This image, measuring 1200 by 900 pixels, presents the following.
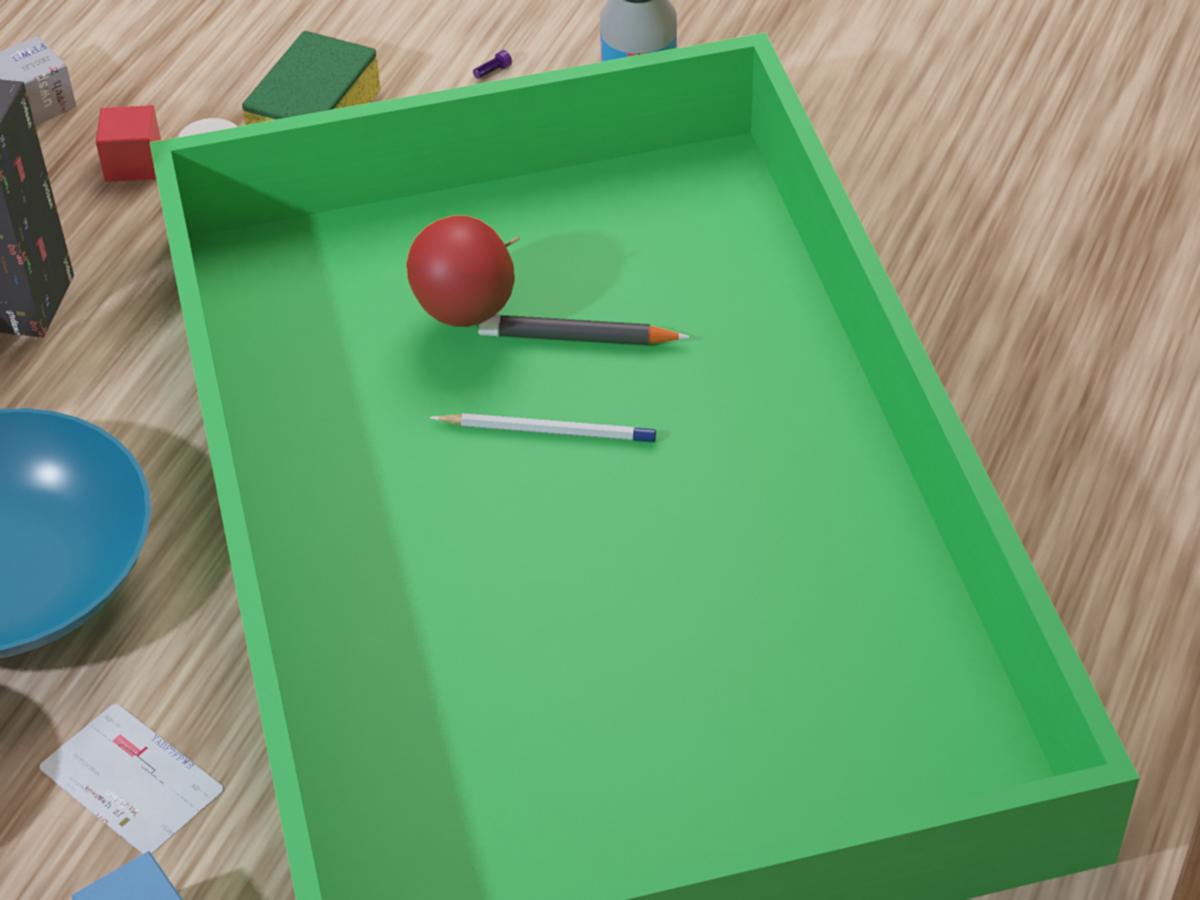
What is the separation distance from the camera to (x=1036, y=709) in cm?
118.8

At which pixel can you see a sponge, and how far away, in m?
(314,79), 1.528 m

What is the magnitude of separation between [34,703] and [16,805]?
6.5cm

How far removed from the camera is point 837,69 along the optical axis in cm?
158.0

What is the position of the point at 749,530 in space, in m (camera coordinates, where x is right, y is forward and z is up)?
(0.084, 1.297, -0.045)

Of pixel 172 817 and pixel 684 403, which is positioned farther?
pixel 684 403

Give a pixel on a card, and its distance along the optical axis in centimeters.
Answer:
(131, 779), 119.5 centimeters

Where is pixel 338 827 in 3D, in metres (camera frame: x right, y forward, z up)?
(-0.133, 1.170, -0.192)

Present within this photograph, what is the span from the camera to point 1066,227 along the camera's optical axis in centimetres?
146.6

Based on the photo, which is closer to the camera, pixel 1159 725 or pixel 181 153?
pixel 1159 725

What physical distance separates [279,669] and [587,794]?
0.186 metres

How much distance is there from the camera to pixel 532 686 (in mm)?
1227

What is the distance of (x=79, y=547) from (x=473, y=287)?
0.272m

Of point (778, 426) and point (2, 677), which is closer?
point (2, 677)

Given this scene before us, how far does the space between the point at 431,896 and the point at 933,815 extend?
25.3cm

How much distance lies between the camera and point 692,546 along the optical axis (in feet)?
4.234

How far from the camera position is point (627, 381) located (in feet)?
4.523

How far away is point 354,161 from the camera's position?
146.4 cm

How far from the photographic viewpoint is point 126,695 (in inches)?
48.53
